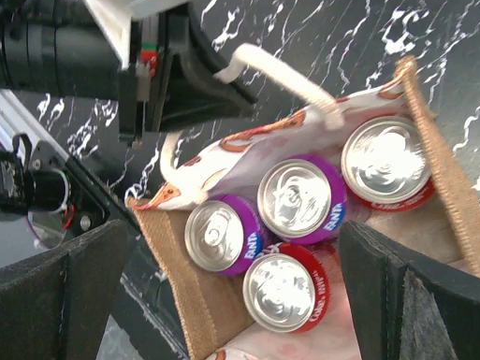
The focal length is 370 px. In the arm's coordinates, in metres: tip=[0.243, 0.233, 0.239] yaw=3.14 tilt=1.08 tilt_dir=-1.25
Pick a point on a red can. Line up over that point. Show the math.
Red can: pixel (288, 281)
Going straight down, the gripper lands at: (320, 225)
Error right in the image ≈ -0.024 m
Error up in the image ≈ -0.038 m
Image right, in the arm's axes = (cos(yaw), sin(yaw)) = (cos(3.14), sin(3.14)) = (-1.000, 0.002)
Image up, in the arm's axes = (-sin(yaw), cos(yaw)) = (-0.002, -1.000)
Move = error right × image right + error up × image up = -0.024 × (-1.000, 0.002) + (-0.038) × (-0.002, -1.000) = (0.024, 0.038) m
Target = tip + move = (0.243, 0.233) + (0.024, 0.038) = (0.267, 0.271) m
Distance to move = √(0.024² + 0.038²) = 0.045 m
Already lined up (within 0.02 m)? 0.045 ≥ 0.02, so no
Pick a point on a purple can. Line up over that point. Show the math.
Purple can: pixel (301, 195)
Going straight down, the gripper lands at: (320, 225)
Error right in the image ≈ -0.013 m
Error up in the image ≈ 0.020 m
Image right, in the arm's axes = (cos(yaw), sin(yaw)) = (cos(3.14), sin(3.14)) = (-1.000, 0.002)
Image up, in the arm's axes = (-sin(yaw), cos(yaw)) = (-0.002, -1.000)
Move = error right × image right + error up × image up = -0.013 × (-1.000, 0.002) + 0.020 × (-0.002, -1.000) = (0.013, -0.020) m
Target = tip + move = (0.243, 0.233) + (0.013, -0.020) = (0.256, 0.213) m
Distance to move = √(0.013² + (-0.020)²) = 0.024 m
Already lined up (within 0.02 m)? 0.024 ≥ 0.02, so no
